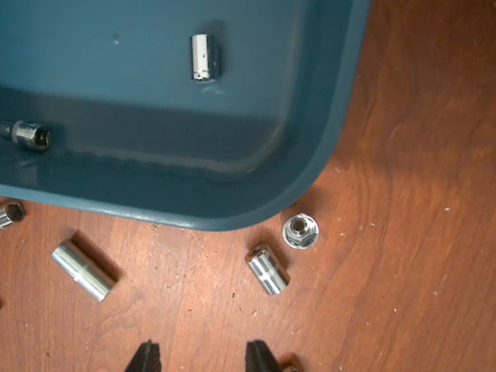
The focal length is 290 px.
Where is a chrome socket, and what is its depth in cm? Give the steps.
Pixel: (87, 273)
Opposite edges: (57, 247), (108, 293)
Apparent span = √((108 − 57)² + (293 − 247)²) = 69 px
Real span ≈ 4.7 cm
Distance from the camera = focal length × real span / apparent span = 290 × 4.7 / 69 = 19.8 cm
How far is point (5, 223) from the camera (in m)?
0.206
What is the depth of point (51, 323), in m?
0.233
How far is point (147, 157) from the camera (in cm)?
18.3
